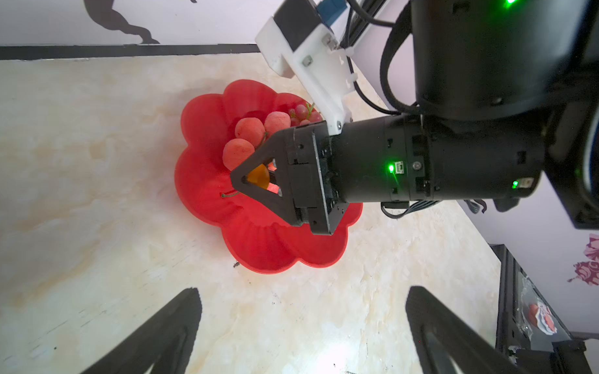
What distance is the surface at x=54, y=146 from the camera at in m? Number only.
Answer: 0.211
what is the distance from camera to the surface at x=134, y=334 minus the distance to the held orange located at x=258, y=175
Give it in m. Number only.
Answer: -0.123
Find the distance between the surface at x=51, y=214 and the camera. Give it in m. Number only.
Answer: 0.193
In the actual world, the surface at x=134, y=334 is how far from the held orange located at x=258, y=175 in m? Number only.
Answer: 0.134
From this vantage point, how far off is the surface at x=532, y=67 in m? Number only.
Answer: 0.077
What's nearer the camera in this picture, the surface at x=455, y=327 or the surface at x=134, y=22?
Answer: surface at x=455, y=327
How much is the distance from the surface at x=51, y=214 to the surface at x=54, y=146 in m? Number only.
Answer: 0.066
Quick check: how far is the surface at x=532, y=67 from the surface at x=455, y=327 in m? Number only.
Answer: 0.091
